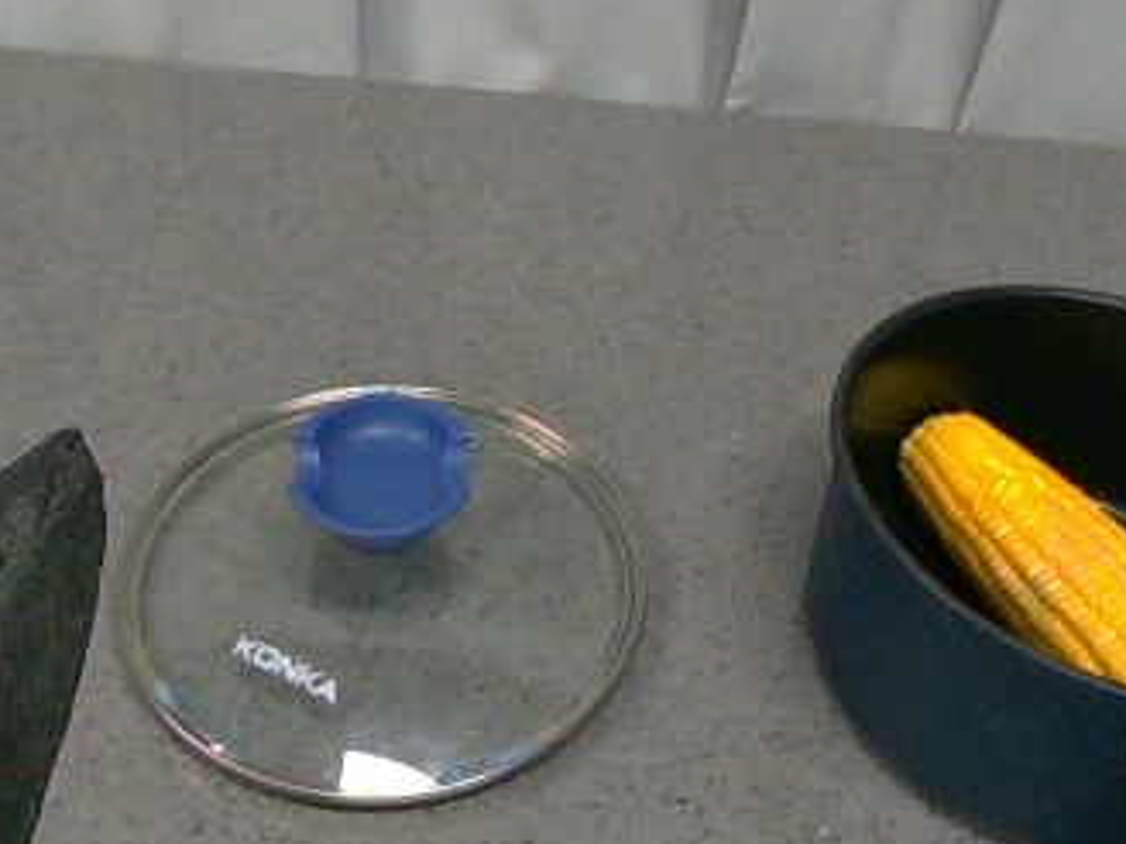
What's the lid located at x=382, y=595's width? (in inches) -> 6.6 inches
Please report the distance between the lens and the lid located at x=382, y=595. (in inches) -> 17.5 inches
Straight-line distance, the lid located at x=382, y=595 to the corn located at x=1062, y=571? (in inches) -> 8.2 inches
